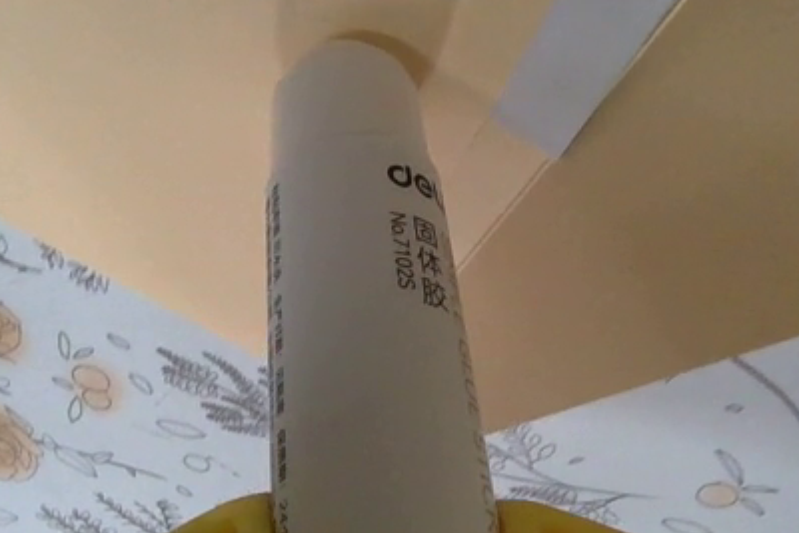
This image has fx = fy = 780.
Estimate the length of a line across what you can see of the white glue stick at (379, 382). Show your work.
Physical size ~ 2.3 cm
Opposite edges: (271, 385), (471, 381)
Size in pixels = sqrt((471 - 271)**2 + (385 - 381)**2) = 200 px
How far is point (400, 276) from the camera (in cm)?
9.0
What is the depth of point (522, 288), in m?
0.144
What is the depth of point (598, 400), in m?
0.157
